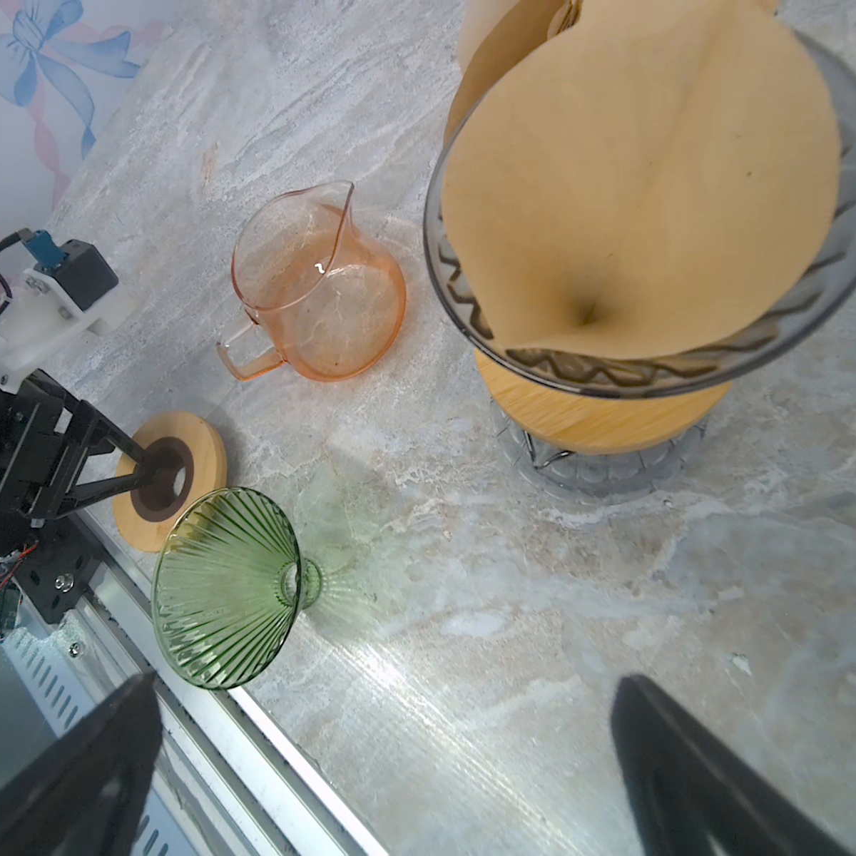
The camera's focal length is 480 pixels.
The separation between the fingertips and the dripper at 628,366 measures 9 centimetres.
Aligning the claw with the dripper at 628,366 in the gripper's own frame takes 6 centimetres to the right and 5 centimetres up.
